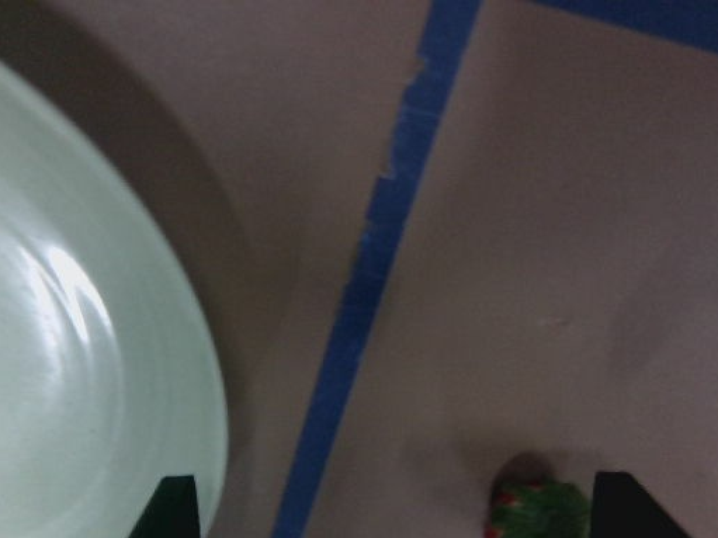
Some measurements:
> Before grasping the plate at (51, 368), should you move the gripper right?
No
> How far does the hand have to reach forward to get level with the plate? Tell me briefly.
Still 0.007 m.
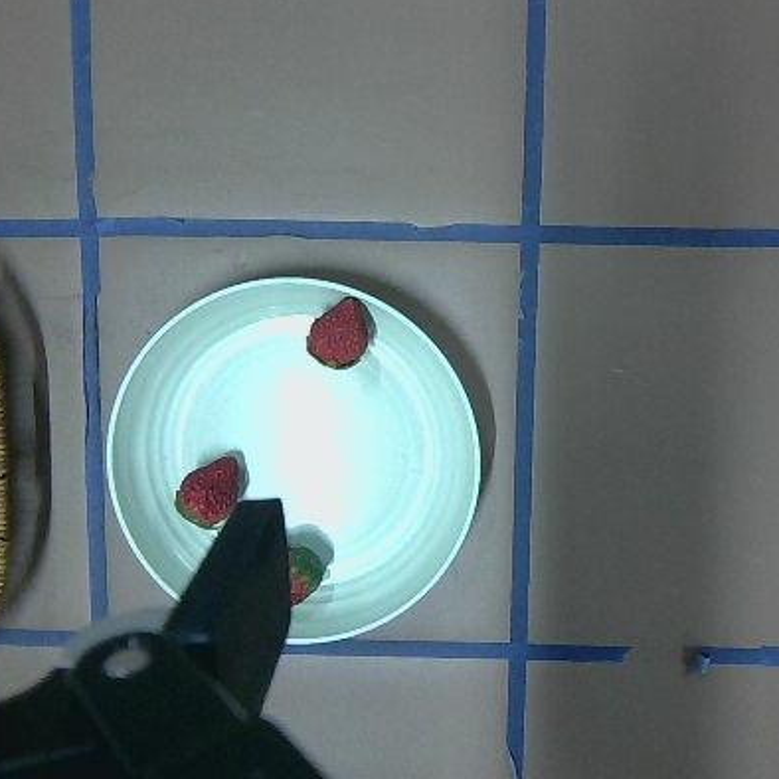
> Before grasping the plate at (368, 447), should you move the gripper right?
No
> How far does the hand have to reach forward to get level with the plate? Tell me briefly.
Still 0.326 m.
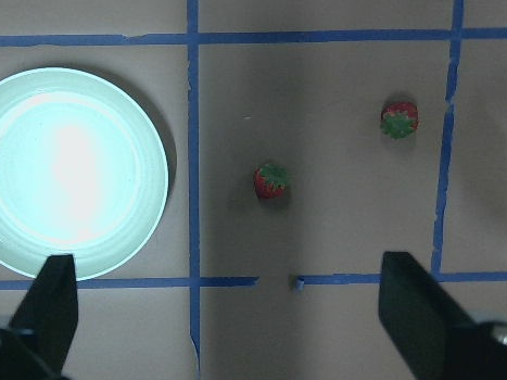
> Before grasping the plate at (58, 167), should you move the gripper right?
No
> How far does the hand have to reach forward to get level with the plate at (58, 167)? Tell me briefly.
Still 0.308 m.
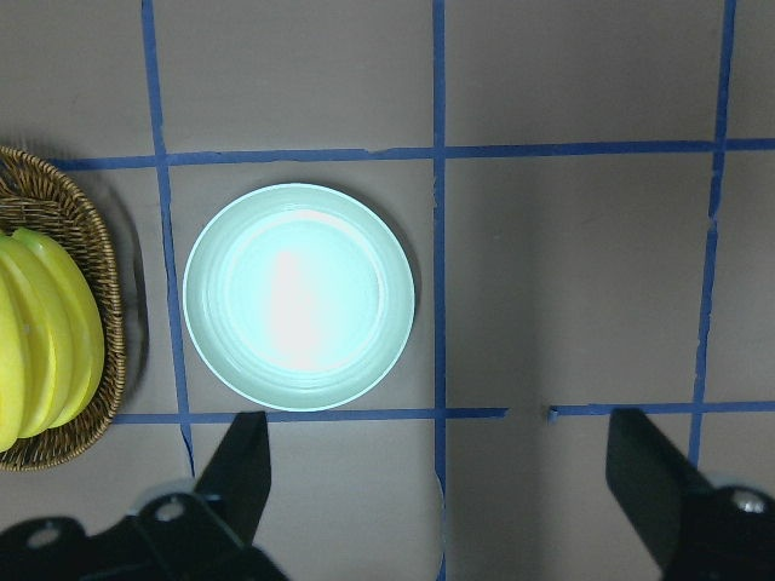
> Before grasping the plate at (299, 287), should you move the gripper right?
No
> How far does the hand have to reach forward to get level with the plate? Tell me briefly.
Still 0.337 m.
